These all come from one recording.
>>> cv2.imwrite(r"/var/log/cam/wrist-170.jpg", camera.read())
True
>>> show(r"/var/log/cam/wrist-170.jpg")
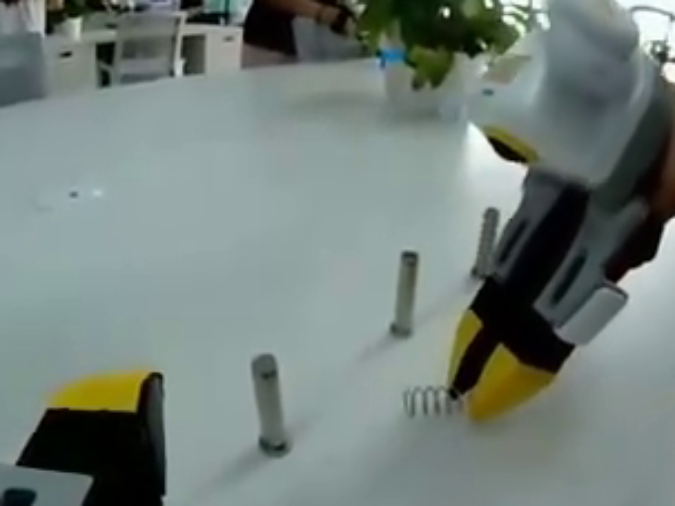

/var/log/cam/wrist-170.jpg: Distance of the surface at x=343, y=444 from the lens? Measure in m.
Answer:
0.227
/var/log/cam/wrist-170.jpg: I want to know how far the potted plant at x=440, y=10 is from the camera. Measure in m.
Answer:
0.726
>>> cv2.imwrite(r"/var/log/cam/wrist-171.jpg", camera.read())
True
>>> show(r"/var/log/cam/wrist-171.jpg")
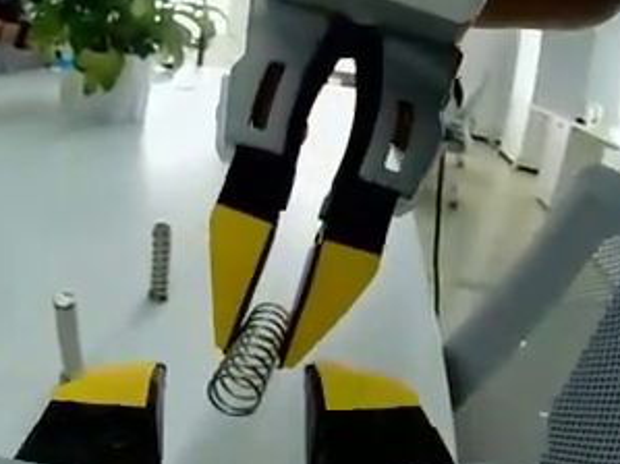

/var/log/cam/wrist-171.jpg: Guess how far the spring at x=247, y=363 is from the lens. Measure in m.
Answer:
0.140
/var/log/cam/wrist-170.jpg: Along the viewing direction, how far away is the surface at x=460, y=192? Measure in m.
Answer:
0.521
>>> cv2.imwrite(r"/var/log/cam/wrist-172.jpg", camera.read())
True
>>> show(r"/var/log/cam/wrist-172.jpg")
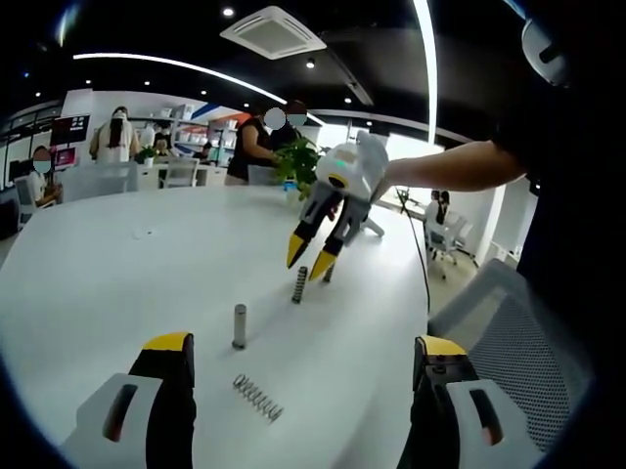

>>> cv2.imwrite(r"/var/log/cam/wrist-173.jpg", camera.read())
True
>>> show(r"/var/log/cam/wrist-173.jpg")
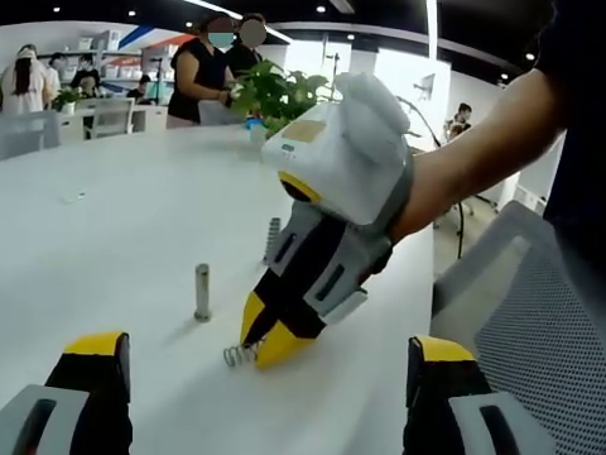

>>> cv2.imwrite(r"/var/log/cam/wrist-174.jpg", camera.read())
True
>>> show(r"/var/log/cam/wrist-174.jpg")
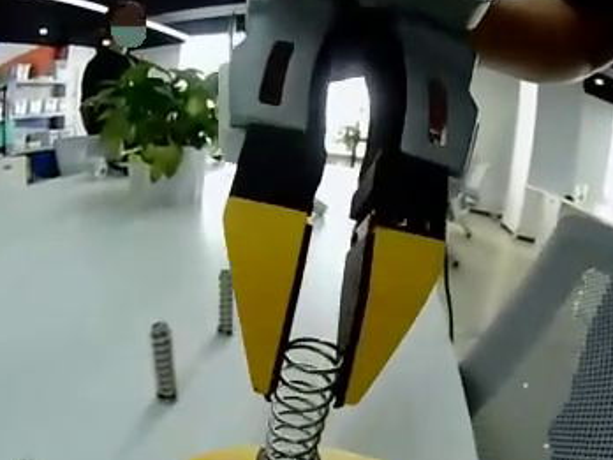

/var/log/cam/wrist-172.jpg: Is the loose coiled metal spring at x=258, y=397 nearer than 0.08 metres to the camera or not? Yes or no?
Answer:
no
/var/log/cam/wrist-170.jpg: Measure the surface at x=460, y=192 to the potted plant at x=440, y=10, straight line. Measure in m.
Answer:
0.409
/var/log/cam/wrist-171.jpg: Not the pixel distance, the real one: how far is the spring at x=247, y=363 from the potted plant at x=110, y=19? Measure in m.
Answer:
0.698
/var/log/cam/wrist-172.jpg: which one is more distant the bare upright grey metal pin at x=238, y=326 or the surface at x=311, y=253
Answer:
surface at x=311, y=253
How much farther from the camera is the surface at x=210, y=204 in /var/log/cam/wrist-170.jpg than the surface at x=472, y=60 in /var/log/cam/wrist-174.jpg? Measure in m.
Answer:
0.355
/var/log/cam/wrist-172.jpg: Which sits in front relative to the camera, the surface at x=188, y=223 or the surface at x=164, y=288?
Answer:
surface at x=164, y=288
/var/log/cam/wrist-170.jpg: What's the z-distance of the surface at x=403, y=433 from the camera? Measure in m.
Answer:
0.233
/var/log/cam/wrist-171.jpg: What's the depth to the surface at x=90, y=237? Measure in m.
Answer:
0.353
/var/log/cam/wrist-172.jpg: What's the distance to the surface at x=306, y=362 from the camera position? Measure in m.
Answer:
0.200
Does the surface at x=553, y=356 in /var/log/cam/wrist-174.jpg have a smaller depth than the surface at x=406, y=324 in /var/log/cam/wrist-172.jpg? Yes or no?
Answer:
yes
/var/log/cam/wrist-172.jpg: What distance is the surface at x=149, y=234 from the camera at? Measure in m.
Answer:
0.387
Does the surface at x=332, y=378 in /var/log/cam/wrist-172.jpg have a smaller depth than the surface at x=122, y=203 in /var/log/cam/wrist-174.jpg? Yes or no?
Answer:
yes
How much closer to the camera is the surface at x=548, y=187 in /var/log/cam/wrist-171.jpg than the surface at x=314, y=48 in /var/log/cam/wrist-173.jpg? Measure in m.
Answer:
1.526
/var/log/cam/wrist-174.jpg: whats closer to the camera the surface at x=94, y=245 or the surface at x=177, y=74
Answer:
surface at x=94, y=245
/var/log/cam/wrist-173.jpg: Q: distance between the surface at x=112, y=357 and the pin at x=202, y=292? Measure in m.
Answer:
0.140
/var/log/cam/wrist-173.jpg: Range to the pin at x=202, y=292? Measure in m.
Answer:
0.206
